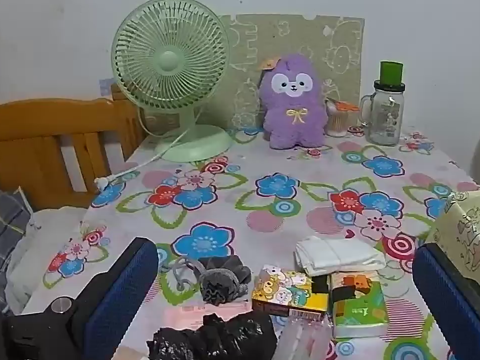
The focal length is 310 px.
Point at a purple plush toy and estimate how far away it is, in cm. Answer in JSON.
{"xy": [294, 104], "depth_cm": 64.3}
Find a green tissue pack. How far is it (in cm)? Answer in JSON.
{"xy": [358, 308], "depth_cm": 26.0}
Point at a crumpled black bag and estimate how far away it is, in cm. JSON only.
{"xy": [213, 345], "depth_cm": 21.6}
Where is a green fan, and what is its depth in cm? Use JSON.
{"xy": [171, 74], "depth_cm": 48.6}
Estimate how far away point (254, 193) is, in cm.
49.6
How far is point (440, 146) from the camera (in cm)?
85.3
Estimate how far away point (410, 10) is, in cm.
68.6
